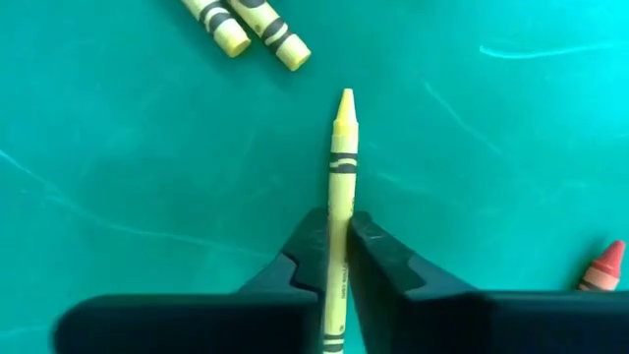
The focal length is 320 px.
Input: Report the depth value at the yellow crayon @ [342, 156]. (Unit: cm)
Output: about 8.9 cm
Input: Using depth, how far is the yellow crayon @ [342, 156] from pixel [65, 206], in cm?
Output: about 7.7 cm
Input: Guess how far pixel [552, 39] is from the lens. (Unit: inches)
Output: about 3.6 in
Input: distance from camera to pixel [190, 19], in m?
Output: about 0.082 m
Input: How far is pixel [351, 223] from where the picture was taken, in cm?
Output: about 9.4 cm
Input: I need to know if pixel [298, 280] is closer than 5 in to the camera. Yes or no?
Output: yes
